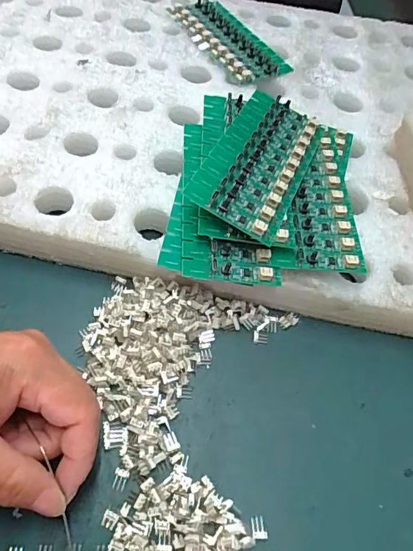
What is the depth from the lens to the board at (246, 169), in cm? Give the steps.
Edges: (289, 105), (222, 221)
True span across the line of sight ~ 9.3 cm
Apparent span = sqrt((289 - 222)**2 + (221 - 105)**2) = 134 px
Focal length ~ 440 px
Depth = focal length * true span / apparent span = 440 * 9.3 / 134 = 30.5 cm
